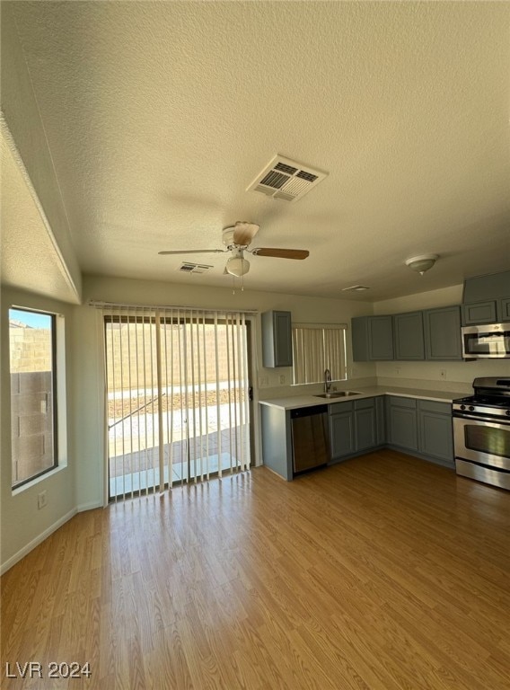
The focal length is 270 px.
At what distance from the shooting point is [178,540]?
2.35 metres

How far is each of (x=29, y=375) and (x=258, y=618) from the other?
8.61 feet

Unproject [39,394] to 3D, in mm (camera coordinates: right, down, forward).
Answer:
(-2060, 477, 2559)

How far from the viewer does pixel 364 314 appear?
202 inches

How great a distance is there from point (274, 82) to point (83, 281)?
281 cm

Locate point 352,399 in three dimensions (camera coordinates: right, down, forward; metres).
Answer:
(1.47, 0.82, 4.04)

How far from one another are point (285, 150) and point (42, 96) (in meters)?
0.92

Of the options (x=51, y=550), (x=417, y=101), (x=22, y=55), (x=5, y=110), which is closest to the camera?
(x=5, y=110)

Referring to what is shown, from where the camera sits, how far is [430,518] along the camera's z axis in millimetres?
2527

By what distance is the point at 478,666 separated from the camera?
135 centimetres

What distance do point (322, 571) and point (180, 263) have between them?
9.39ft

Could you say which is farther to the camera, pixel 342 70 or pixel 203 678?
pixel 203 678

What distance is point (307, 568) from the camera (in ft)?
6.57

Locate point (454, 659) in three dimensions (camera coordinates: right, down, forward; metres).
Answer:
(1.03, 1.62, 1.38)

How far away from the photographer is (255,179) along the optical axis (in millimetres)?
1398

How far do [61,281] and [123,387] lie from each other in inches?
54.4

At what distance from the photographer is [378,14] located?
0.74 metres

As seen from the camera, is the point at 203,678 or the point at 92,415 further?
the point at 92,415

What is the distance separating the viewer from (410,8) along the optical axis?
28.8 inches

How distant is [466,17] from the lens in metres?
0.75

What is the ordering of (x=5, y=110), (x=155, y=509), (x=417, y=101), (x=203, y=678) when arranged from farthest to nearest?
(x=155, y=509) > (x=203, y=678) > (x=417, y=101) > (x=5, y=110)

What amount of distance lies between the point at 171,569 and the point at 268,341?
8.75ft

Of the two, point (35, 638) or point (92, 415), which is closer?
point (35, 638)
